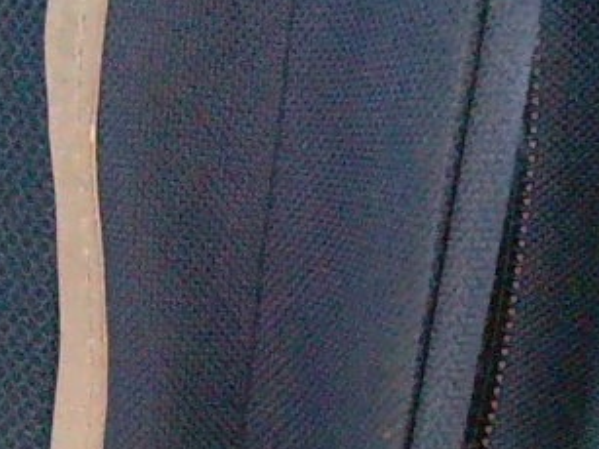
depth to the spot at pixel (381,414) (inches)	3.2
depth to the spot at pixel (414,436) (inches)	3.0
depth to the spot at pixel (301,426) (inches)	3.6
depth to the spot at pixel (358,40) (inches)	3.5
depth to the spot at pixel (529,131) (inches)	3.9
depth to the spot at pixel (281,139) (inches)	3.8
